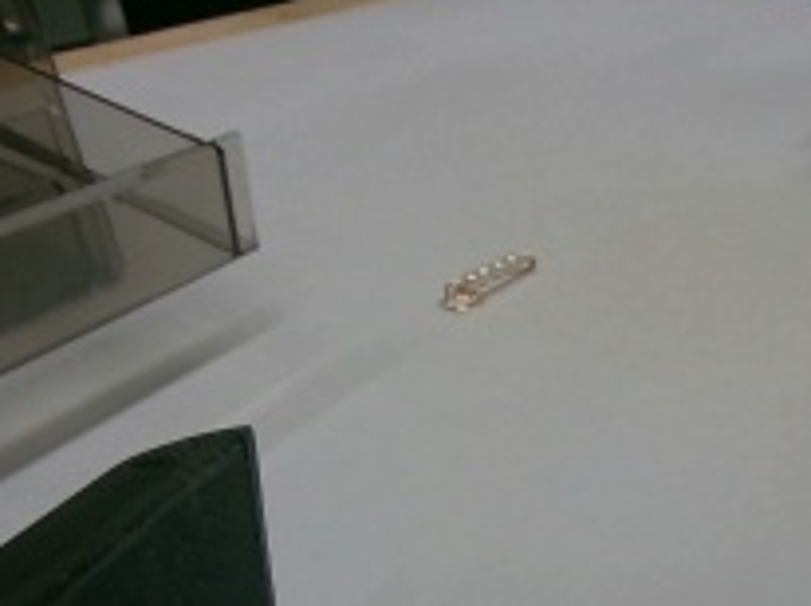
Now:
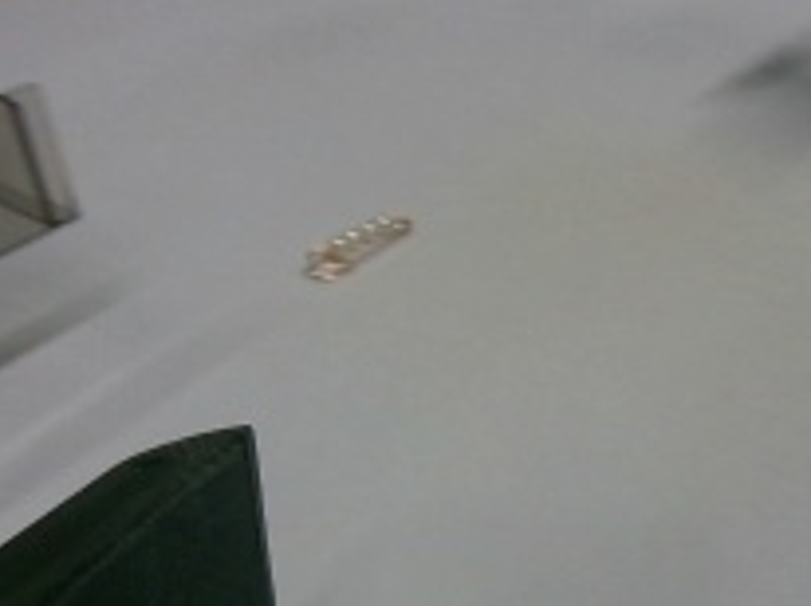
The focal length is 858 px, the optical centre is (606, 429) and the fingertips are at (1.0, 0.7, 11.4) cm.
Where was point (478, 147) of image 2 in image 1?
[596, 190]
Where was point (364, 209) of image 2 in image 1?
[495, 247]
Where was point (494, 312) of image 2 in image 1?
[611, 343]
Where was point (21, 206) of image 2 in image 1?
[215, 239]
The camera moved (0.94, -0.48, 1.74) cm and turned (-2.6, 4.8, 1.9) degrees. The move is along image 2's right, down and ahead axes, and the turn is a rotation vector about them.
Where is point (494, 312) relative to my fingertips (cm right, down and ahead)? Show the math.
Match in image 1: (611, 343)
Lens distortion: small
Corrected for the turn = (611, 343) rotated by (2.6, -4.8, -1.9) degrees = (535, 304)
Disparity in x = 535 - 494 = 41 px
Pixels from centre = 535 - 606 = -71 px
Depth = (focal length * move right - pixels from centre * move ahead) / disparity = (858 * 0.94 - (-71) * 1.74) / 41 = (806.52 - (-123.54)) / 41 = 930.06 / 41 = 22.7 cm
Right of the camera = (x - centre x) * depth / focal length = (494 - 606) * 22.7 / 858 = -3.0 cm
Down from the camera = (y - centre y) * depth / focal length = (312 - 429) * 22.7 / 858 = -3.1 cm
From the fingertips = (right, down, depth) - fingertips = (-3.0, -3.1, 22.7) - (1.0, 0.7, 11.4) = (-4.0, -3.8, 11.3) cm
Between the fingers? no
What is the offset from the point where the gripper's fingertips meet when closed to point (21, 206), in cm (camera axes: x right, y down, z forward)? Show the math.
Match in image 1: (215, 239)
Lens distortion: small
Corrected for the turn = (215, 239) rotated by (2.6, -4.8, -1.9) degrees = (112, 203)
Disparity in x = 112 - 21 = 91 px
Pixels from centre = 112 - 606 = -494 px
Depth = (focal length * move right - pixels from centre * move ahead) / disparity = (858 * 0.94 - (-494) * 1.74) / 91 = (806.52 - (-859.56)) / 91 = 1666.08 / 91 = 18.3 cm
Right of the camera: about -12.6 cm
Down from the camera: about -4.9 cm
From the fingertips = (right, down, depth) - fingertips = (-12.6, -4.9, 18.3) - (1.0, 0.7, 11.4) = (-13.6, -5.6, 6.9) cm
Between the fingers? no
